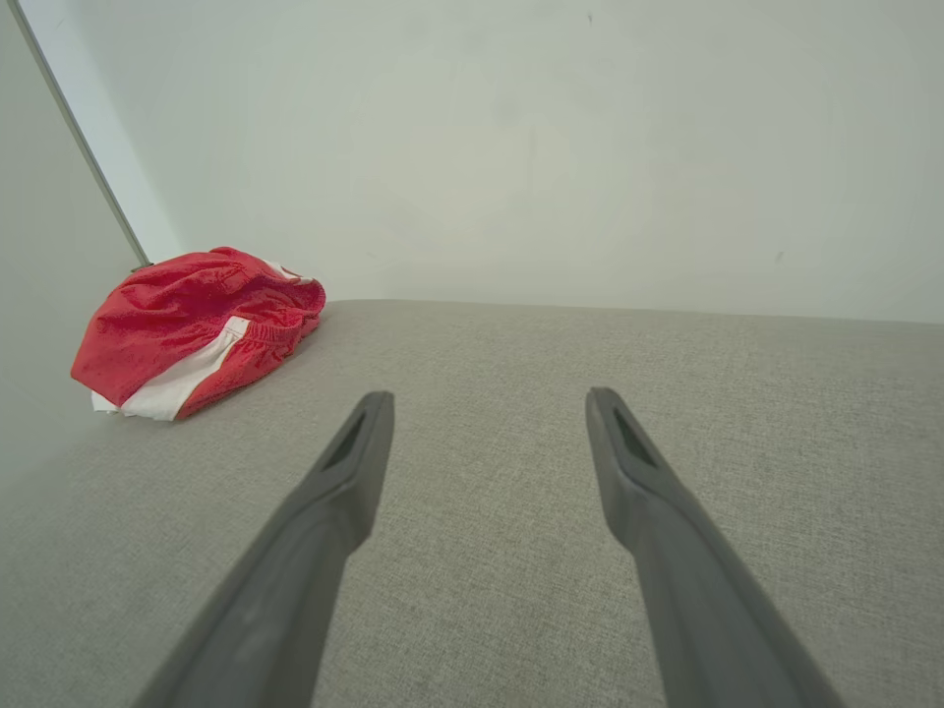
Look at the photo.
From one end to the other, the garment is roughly 0.209 meters.
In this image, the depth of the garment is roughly 0.429 meters.
